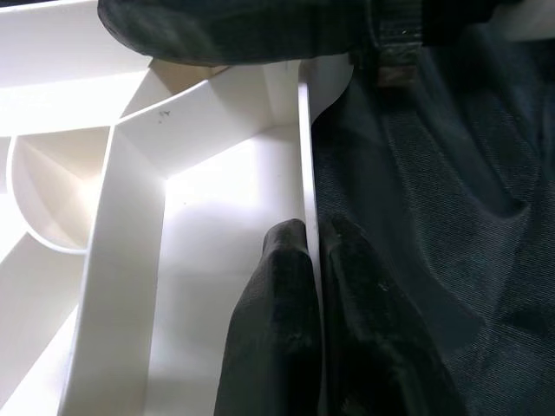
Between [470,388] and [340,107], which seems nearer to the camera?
[470,388]

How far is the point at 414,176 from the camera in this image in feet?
0.44

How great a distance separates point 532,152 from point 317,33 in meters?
0.10

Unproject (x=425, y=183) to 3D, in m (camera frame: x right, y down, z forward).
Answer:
(0.055, -0.009, 0.133)

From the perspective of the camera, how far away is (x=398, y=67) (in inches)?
3.44

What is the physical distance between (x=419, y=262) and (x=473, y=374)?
0.126 ft

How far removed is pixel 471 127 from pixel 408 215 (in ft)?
0.16

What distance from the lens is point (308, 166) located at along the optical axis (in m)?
0.10

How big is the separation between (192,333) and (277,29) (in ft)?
0.35

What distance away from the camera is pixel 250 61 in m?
0.09

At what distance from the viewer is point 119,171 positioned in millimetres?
128

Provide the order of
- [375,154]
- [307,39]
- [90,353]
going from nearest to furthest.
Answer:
1. [307,39]
2. [90,353]
3. [375,154]

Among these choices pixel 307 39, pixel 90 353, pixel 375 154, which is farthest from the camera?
pixel 375 154

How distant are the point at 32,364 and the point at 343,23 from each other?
0.14 m

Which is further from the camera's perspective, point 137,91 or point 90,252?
point 137,91

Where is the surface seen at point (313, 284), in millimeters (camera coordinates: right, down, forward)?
(6, 15, 68)

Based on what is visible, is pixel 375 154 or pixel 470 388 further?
pixel 375 154

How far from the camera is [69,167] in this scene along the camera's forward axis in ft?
0.50

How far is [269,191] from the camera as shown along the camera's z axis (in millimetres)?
151

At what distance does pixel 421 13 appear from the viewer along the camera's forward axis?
77 mm

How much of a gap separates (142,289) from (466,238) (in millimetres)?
120

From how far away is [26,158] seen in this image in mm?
137

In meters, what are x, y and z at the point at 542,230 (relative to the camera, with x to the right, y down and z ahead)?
(0.091, 0.009, 0.122)
